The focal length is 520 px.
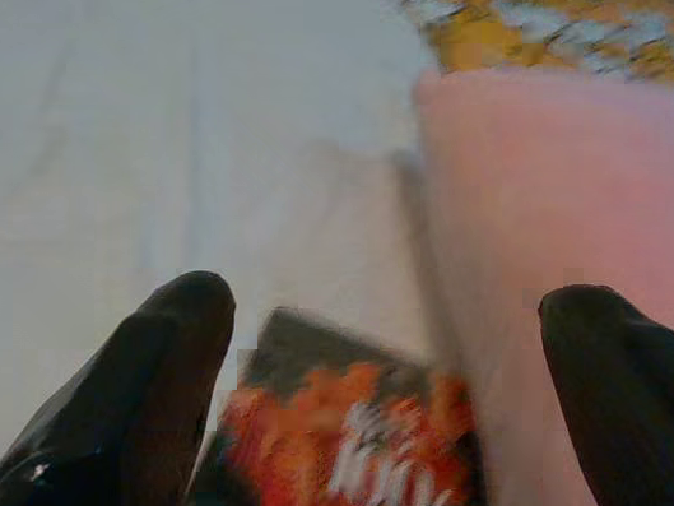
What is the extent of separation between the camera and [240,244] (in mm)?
316

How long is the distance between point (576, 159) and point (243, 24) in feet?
1.304

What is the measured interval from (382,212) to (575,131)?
0.148 metres

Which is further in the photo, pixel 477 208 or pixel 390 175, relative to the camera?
pixel 390 175

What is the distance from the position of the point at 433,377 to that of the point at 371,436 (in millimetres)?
52

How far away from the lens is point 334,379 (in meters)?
0.254

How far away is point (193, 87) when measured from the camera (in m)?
0.422

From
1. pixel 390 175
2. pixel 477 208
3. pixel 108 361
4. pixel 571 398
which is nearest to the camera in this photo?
pixel 108 361

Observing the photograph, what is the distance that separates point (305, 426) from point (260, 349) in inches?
1.82

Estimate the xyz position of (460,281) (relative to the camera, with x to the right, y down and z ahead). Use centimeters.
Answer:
(5.7, 1.3, 23.9)

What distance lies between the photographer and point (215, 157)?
367mm

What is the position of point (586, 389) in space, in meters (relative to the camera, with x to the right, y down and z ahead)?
(0.041, 0.022, 0.084)

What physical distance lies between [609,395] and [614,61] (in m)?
0.714

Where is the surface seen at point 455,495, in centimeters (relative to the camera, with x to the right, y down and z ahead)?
(5.2, 10.6, 22.7)

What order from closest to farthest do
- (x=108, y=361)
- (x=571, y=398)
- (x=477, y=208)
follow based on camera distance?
(x=108, y=361) → (x=571, y=398) → (x=477, y=208)

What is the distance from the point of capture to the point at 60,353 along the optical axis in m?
0.245

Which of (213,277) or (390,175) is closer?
(213,277)

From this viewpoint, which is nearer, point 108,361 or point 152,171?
point 108,361

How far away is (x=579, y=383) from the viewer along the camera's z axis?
0.284 ft

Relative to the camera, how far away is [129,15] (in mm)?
478

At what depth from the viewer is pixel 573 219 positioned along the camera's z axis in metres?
0.207

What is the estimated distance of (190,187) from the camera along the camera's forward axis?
1.116ft

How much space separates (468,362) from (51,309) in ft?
0.664
